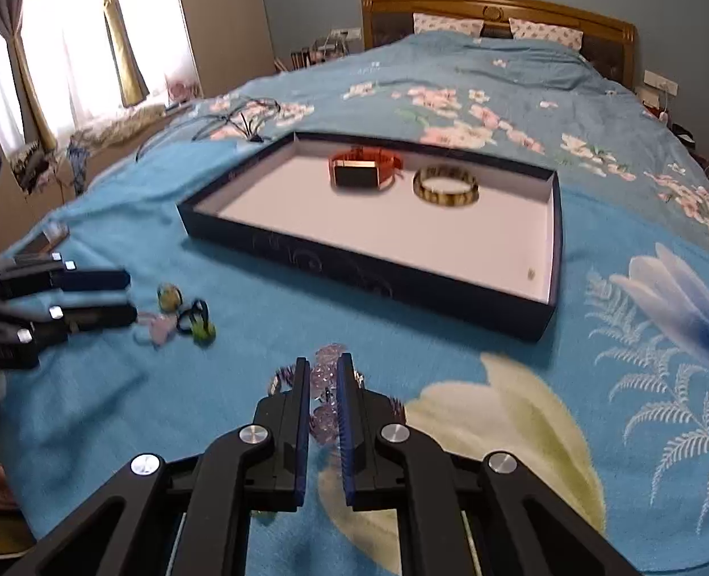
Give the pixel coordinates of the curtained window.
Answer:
(75,31)

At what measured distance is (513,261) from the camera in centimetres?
23.4

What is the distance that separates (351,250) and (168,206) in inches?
9.65

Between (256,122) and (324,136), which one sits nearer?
(324,136)

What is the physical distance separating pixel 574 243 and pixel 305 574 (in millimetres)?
283

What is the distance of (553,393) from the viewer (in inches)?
6.22

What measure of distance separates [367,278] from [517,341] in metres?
0.099

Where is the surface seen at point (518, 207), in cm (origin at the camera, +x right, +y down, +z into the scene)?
(14.9, -7.1, 28.5)

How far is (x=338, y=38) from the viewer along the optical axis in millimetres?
2131

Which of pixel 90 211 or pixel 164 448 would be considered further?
pixel 90 211

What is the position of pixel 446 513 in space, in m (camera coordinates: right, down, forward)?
(0.018, 0.041, 0.053)

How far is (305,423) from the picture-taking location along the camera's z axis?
3.39 inches

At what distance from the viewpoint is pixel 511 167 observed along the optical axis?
29.5 cm

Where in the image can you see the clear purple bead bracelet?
(327, 403)

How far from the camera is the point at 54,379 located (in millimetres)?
175

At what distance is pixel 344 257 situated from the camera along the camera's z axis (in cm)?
21.3

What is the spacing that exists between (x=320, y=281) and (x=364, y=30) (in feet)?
8.093

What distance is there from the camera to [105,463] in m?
0.138

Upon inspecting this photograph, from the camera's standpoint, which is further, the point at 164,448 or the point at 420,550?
the point at 164,448
